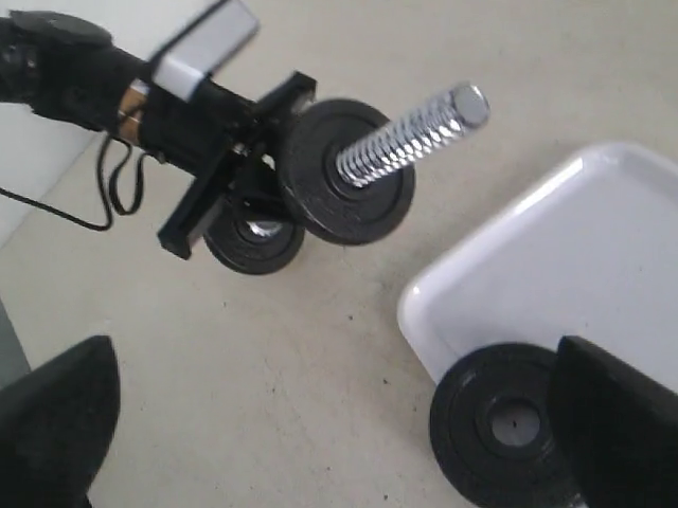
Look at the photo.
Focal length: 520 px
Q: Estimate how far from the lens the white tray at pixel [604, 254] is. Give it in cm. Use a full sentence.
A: The white tray at pixel [604, 254] sits 32.4 centimeters from the camera.
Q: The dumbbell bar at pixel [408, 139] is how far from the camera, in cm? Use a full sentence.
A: In camera coordinates, the dumbbell bar at pixel [408, 139] has a depth of 24.8 centimeters.
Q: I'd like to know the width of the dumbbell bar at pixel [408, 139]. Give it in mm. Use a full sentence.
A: The dumbbell bar at pixel [408, 139] has a width of 21 millimeters.
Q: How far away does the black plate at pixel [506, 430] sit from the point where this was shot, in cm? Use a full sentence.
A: In camera coordinates, the black plate at pixel [506, 430] has a depth of 28.6 centimeters.
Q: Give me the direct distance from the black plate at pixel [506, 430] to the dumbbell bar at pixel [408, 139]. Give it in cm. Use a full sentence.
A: The black plate at pixel [506, 430] and the dumbbell bar at pixel [408, 139] are 16.7 centimeters apart.
